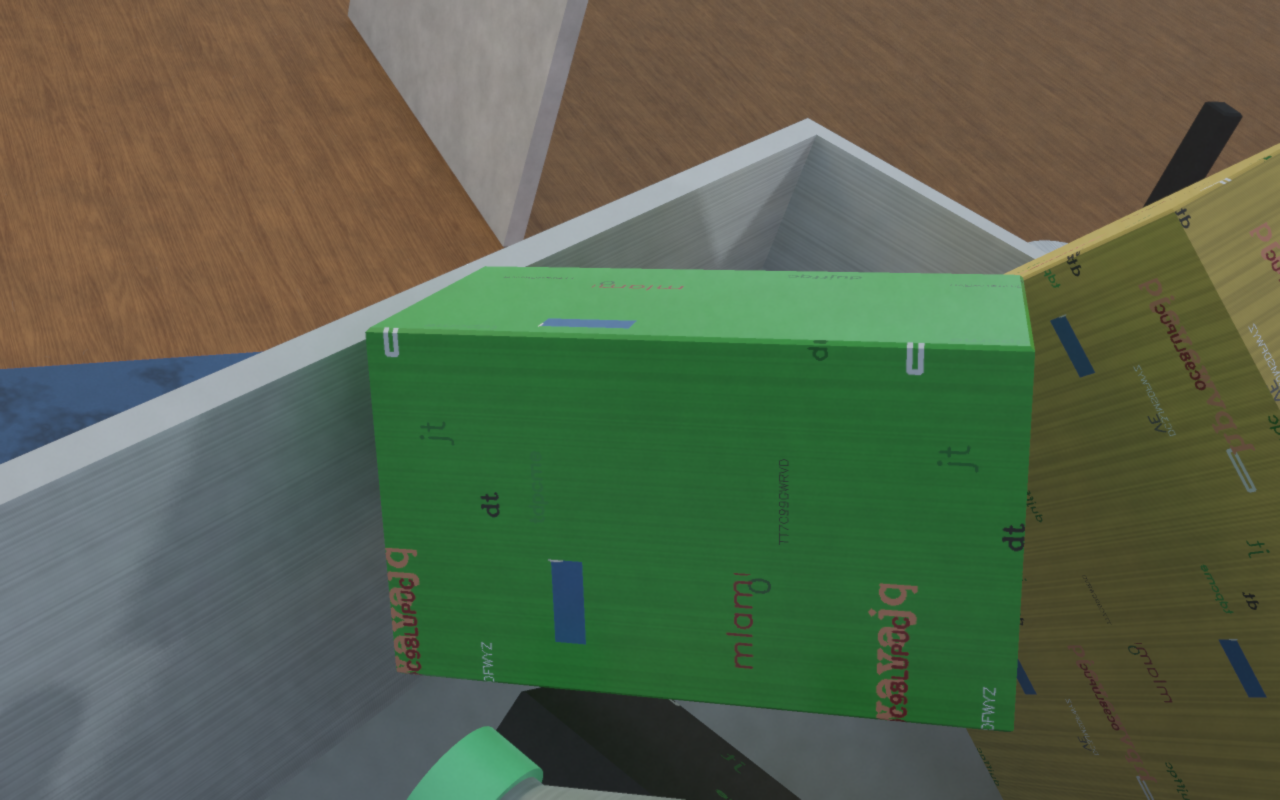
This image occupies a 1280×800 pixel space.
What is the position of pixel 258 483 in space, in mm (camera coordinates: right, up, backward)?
(-82, -18, -282)

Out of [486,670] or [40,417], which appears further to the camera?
[40,417]

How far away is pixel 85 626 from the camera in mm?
260

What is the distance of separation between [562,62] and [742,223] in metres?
1.384

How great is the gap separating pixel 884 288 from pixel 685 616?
0.269 ft

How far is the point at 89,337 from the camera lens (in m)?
1.514

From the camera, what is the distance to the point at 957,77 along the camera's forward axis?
307.5 centimetres

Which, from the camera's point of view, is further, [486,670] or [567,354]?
[486,670]

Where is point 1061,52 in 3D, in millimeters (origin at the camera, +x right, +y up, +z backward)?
(1118, 922, -3465)

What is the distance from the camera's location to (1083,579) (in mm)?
327

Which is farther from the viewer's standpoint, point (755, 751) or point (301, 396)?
point (755, 751)

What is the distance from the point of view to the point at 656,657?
0.862 ft

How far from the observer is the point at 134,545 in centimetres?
25.8

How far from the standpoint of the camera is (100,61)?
79.09 inches

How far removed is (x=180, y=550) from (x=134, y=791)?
79 millimetres

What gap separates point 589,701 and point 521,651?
0.066 meters

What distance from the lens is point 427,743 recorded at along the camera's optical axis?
409 mm
